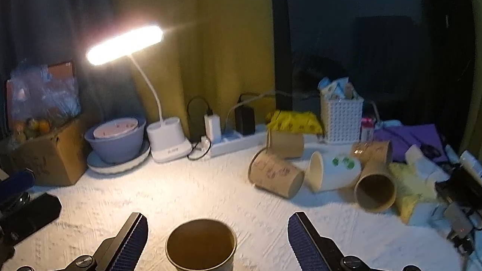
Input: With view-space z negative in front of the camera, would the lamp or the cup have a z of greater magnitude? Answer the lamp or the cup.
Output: the lamp
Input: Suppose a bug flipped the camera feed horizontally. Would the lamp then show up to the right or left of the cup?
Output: right
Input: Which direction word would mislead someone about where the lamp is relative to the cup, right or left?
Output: right
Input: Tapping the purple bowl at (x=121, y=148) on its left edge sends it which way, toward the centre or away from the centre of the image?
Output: toward the centre
